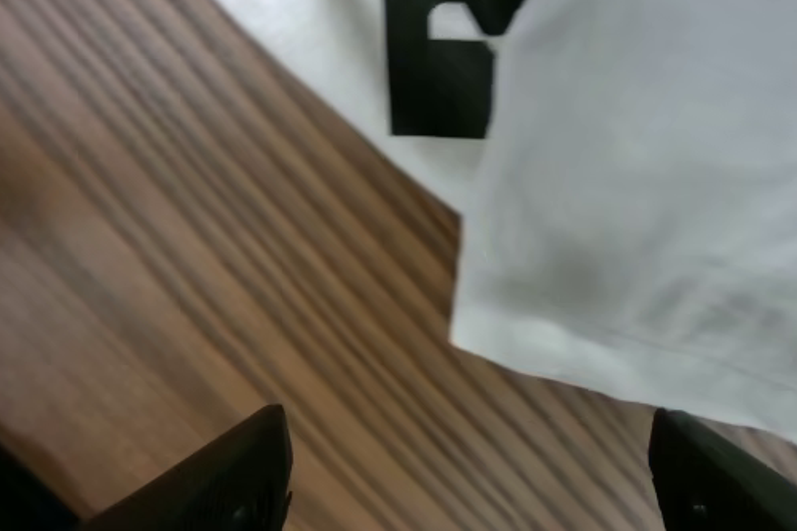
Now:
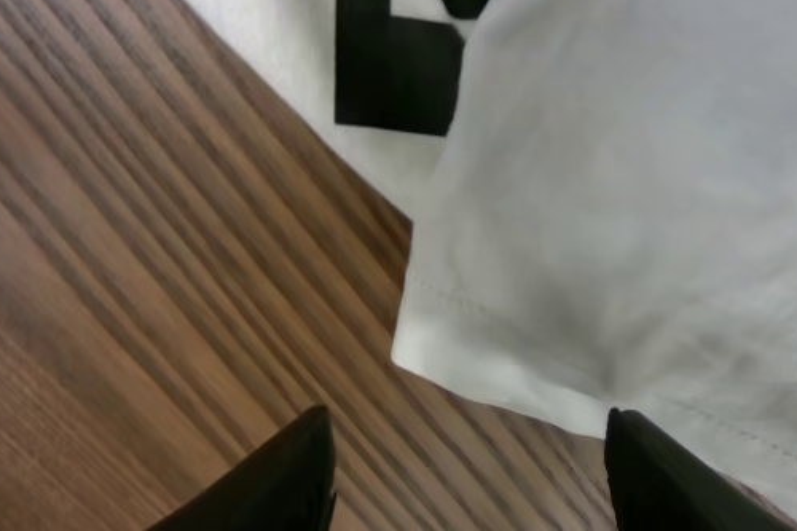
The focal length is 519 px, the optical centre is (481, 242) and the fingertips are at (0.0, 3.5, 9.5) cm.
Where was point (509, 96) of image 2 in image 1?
[538, 97]
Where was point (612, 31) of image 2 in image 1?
[625, 31]
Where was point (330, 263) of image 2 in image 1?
[390, 259]
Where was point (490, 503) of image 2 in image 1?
[549, 475]
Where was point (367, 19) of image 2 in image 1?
[411, 45]
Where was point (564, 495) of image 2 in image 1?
[617, 462]
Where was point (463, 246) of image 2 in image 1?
[506, 233]
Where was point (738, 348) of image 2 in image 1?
[765, 305]
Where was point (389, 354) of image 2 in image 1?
[447, 338]
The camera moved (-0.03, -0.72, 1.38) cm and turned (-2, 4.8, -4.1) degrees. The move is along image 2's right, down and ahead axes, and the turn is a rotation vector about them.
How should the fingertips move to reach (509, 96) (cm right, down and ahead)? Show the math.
Match in image 1: (538, 97)
Lens distortion: small
Corrected for the turn = (538, 97) rotated by (2, -4.8, 4.1) degrees = (506, 81)
Parallax in y = 81 - 96 = -15 px
Pixels from centre = 81 - 242 = -161 px
Depth = (focal length * move down - pixels from centre * move ahead) / parallax = (519 * (-0.72) - (-161) * 1.38) / (-15) = (-373.68 - (-222.18)) / (-15) = -151.5 / (-15) = 10.1 cm
Right of the camera = (x - centre x) * depth / focal length = (509 - 481) * 10.1 / 519 = 0.5 cm
Down from the camera = (y - centre y) * depth / focal length = (96 - 242) * 10.1 / 519 = -2.8 cm
Offset = (right, down, depth) - fingertips = (0.5, -2.8, 10.1) - (0.0, 3.5, 9.5) = (0.5, -6.3, 0.6) cm
Would the fingertips close on that exact spot? no
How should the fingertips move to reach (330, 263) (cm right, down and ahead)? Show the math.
Match in image 1: (390, 259)
Lens distortion: small
Corrected for the turn = (390, 259) rotated by (2, -4.8, 4.1) degrees = (344, 233)
Parallax in y = 233 - 263 = -30 px
Pixels from centre = 233 - 242 = -9 px
Depth = (focal length * move down - pixels from centre * move ahead) / parallax = (519 * (-0.72) - (-9) * 1.38) / (-30) = (-373.68 - (-12.42)) / (-30) = -361.26 / (-30) = 12.0 cm
Right of the camera = (x - centre x) * depth / focal length = (330 - 481) * 12.0 / 519 = -3.5 cm
Down from the camera = (y - centre y) * depth / focal length = (263 - 242) * 12.0 / 519 = 0.5 cm
Offset = (right, down, depth) - fingertips = (-3.5, 0.5, 12.0) - (0.0, 3.5, 9.5) = (-3.5, -3.0, 2.5) cm
Would the fingertips close on that exact spot? no
